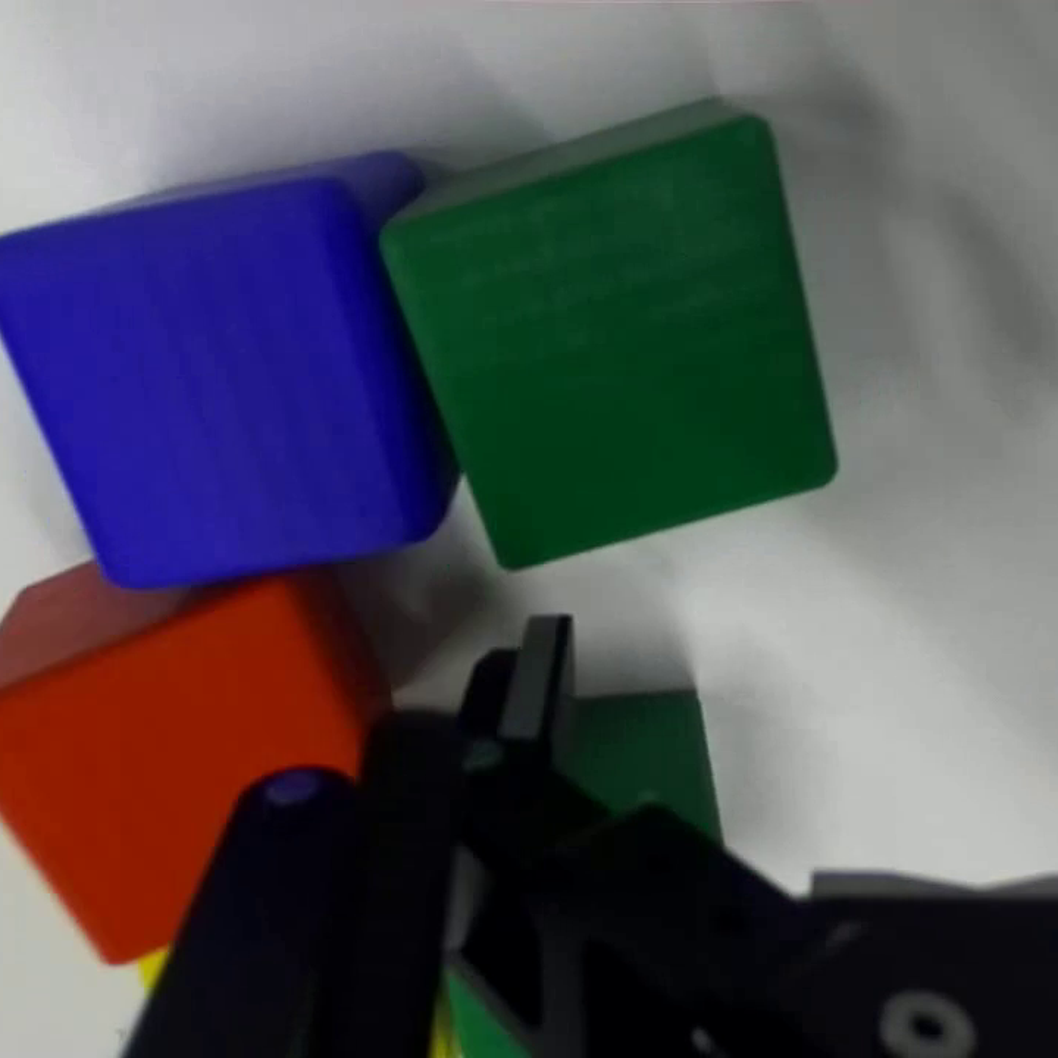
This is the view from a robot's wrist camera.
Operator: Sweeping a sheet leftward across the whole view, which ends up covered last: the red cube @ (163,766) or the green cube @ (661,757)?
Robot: the red cube
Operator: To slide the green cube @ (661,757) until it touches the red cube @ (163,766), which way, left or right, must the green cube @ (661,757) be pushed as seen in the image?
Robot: left
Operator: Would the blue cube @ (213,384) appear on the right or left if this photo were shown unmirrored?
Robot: left
